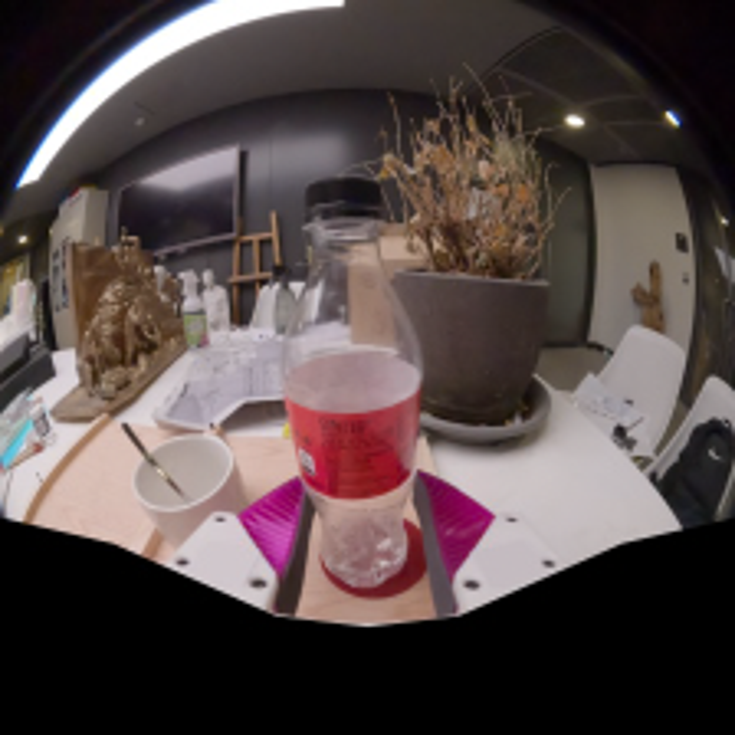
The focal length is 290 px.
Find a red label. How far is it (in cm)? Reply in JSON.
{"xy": [369, 454], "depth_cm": 10.2}
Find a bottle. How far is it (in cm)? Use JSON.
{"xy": [352, 372], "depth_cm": 9.3}
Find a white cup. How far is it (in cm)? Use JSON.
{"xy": [201, 464], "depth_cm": 20.9}
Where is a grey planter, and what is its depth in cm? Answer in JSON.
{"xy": [480, 339], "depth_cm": 30.1}
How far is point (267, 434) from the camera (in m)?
0.361
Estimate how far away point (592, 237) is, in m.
2.469
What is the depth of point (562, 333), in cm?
289.6
